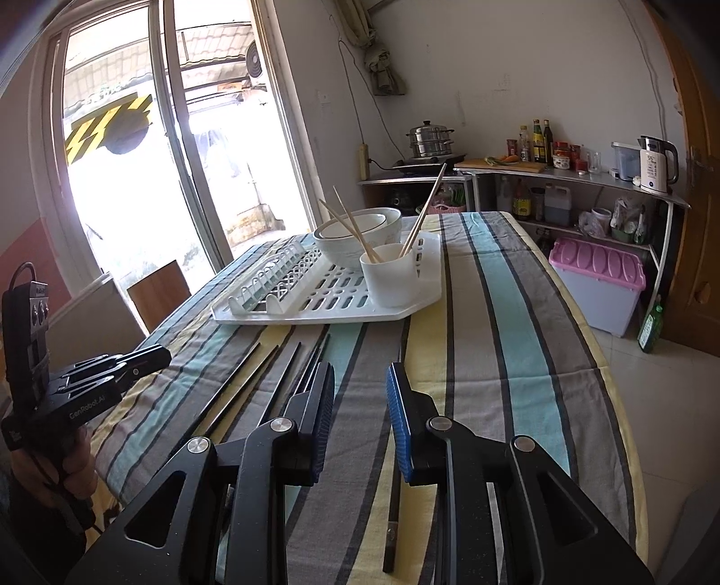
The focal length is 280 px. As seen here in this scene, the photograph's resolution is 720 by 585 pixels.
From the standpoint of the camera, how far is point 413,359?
27.7 centimetres

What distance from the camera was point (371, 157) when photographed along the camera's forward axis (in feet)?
5.342

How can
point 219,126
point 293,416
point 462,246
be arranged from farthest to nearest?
point 219,126
point 462,246
point 293,416

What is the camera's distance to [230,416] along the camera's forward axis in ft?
0.839

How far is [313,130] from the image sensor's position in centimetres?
132.9

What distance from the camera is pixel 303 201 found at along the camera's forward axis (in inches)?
62.50

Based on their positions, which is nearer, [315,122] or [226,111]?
[315,122]

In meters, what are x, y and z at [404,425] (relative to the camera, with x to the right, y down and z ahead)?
(0.015, 0.038, 0.079)

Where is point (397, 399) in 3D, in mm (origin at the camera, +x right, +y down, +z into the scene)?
(14, 35, 94)

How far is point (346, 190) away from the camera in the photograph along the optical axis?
62.59 inches

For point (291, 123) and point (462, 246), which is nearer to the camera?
point (462, 246)

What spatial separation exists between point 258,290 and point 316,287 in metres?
0.109

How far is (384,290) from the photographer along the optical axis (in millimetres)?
334

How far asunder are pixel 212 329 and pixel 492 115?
175.3 centimetres

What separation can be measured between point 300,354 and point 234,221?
8.803ft

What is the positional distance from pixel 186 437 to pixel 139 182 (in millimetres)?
1302

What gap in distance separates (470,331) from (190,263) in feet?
4.513

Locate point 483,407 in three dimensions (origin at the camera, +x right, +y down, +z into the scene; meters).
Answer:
(0.107, 0.090, 0.207)

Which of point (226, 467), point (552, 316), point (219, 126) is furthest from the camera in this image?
point (219, 126)

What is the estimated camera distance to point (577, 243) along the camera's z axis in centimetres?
110.9

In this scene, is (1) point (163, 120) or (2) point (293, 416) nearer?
(2) point (293, 416)

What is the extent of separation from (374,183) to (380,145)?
1.142ft

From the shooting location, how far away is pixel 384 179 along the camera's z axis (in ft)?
4.881
